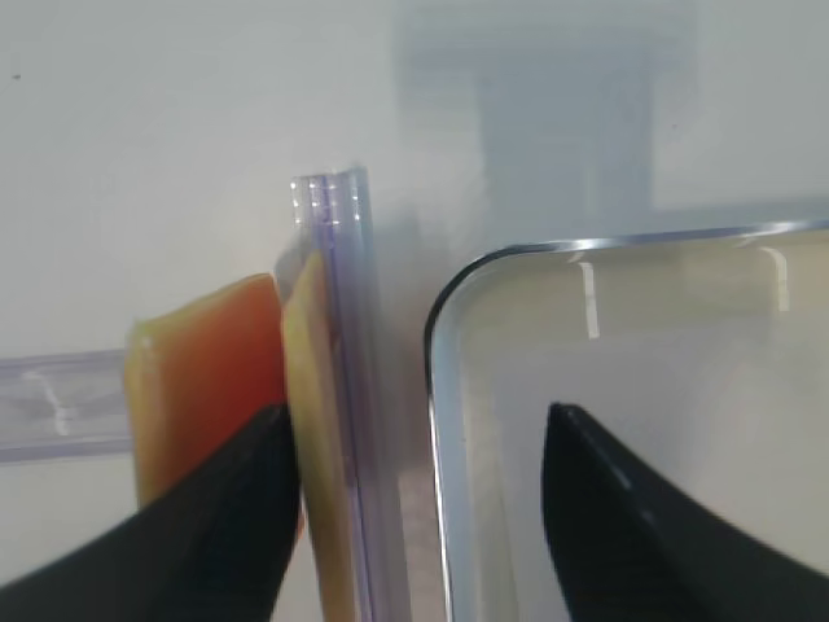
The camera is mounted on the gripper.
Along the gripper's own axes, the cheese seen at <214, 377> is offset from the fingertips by 4.1cm left, 0.6cm up and 0.9cm forward.
